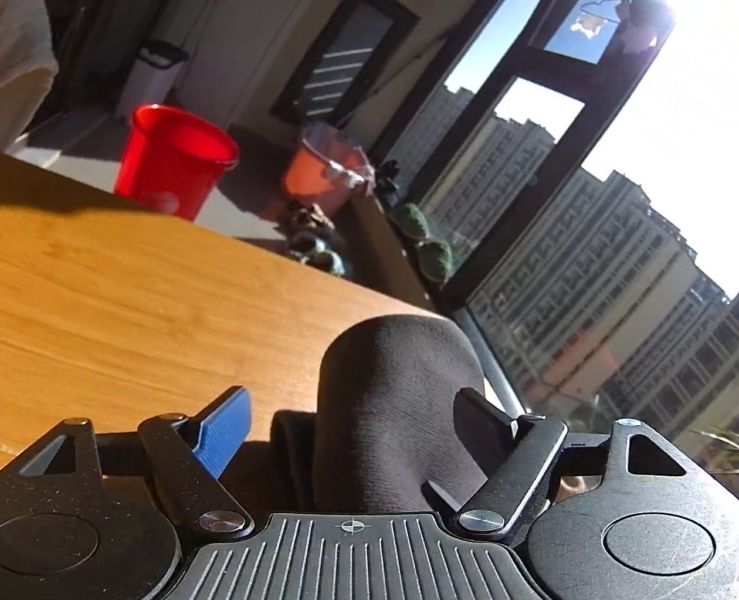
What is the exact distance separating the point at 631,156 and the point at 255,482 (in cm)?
141.2

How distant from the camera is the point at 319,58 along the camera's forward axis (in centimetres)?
222.1

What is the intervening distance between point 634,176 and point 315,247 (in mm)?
1172

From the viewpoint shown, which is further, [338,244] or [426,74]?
[426,74]

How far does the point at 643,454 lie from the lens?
76mm

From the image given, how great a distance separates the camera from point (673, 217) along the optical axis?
3.403 feet

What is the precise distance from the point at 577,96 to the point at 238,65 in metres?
1.735

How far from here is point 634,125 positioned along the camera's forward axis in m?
1.163

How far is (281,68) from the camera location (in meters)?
2.199

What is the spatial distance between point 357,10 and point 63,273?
245.2cm

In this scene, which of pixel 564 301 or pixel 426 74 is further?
pixel 426 74

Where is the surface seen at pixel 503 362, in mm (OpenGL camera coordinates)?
(438, -206, -1390)

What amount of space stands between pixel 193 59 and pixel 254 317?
2.262 m

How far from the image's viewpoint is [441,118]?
7.478ft

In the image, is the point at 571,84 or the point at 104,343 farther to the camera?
the point at 571,84

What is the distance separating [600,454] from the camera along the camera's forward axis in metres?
0.079

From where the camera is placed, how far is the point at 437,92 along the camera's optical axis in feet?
7.729

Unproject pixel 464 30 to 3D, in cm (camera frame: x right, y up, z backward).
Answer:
(58.0, 158.8, -221.6)

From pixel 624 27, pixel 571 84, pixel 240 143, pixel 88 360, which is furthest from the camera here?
pixel 240 143

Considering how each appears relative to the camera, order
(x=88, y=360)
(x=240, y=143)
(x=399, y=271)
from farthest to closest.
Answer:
1. (x=240, y=143)
2. (x=399, y=271)
3. (x=88, y=360)

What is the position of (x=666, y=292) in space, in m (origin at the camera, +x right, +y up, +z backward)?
(0.824, 0.014, -1.021)

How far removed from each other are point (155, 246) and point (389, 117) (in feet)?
8.068

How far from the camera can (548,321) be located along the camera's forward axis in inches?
51.31
